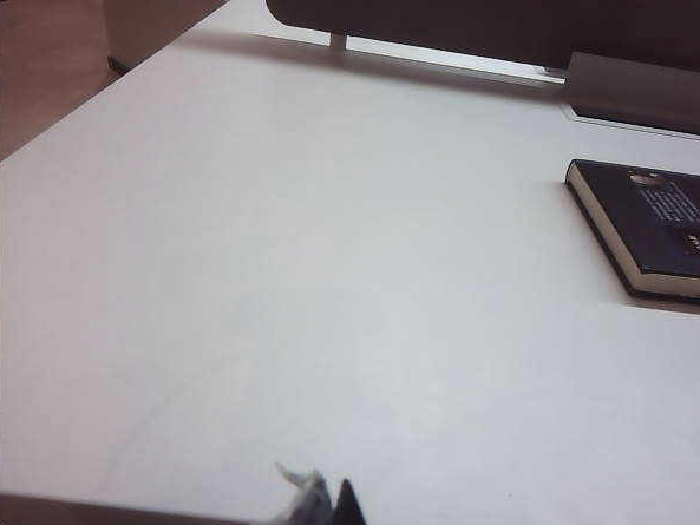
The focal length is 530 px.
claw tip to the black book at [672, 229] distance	39.7 cm
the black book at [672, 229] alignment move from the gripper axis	right: 22.6 cm, down: 8.2 cm
